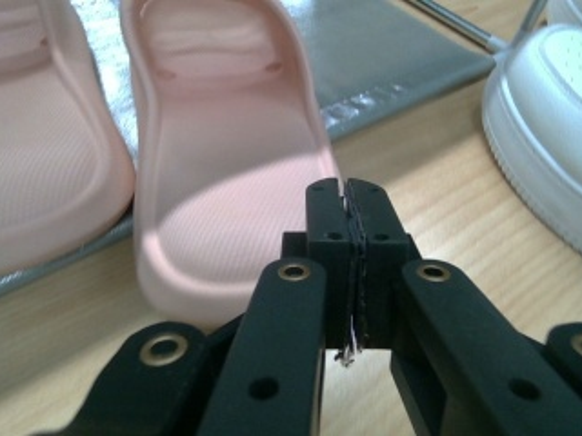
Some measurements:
Query: What is the distance between the spot at <51, 269> and the spot at <70, 99>, measured point to point? Report lengths in m.
Result: 0.088 metres
Query: How far is the spot at <157, 206> from me, looking through this camera? Report lengths in m.
Result: 0.159 metres
Query: What is the Euclidean distance between the spot at <328, 255> and the spot at <157, 206>? Report lengths in m.
Result: 0.102 metres
Query: How much deeper does the spot at <93, 40> sit in the image than the spot at <51, 269>? Report lengths in m.
Result: 0.114 metres
Query: What's the straight distance from the spot at <93, 40> over to the spot at <526, 57>? Report lengths in m.
Result: 0.293 metres
Query: is the spot at <526, 57> more distant from the lens than the spot at <328, 255>
(Y/N)
Result: Y
Query: Depth reading at the spot at <55, 29>? Report lengths in m.
Result: 0.212 metres
Query: the depth at the spot at <70, 99>? Report lengths in m.
Result: 0.206 metres
